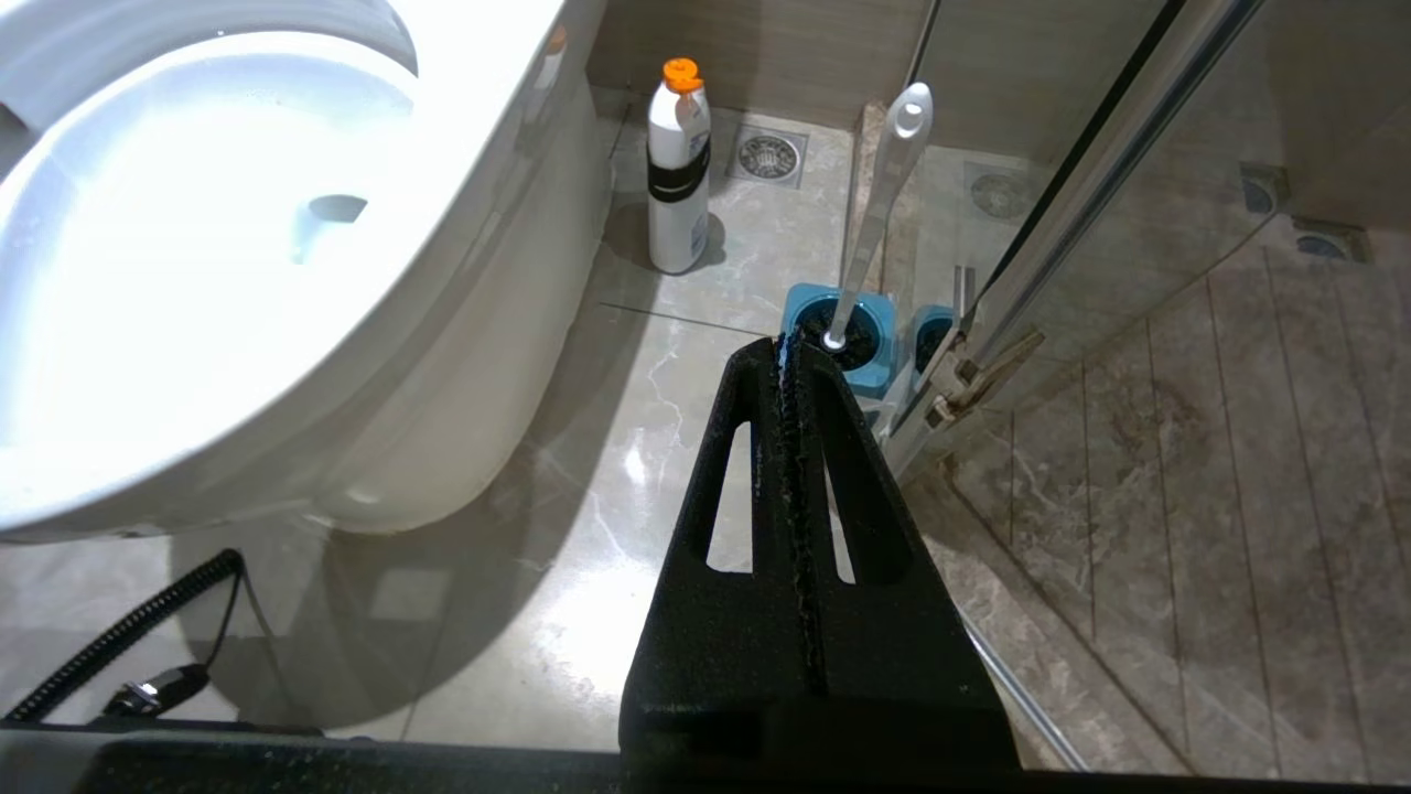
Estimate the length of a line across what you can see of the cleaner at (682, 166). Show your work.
Real size ≈ 6.0 cm
Opposite edges: (648, 166), (708, 166)
Size in the image = 708 − 648 = 60 px
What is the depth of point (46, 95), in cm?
47.7
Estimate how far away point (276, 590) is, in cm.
68.7
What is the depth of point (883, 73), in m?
0.882
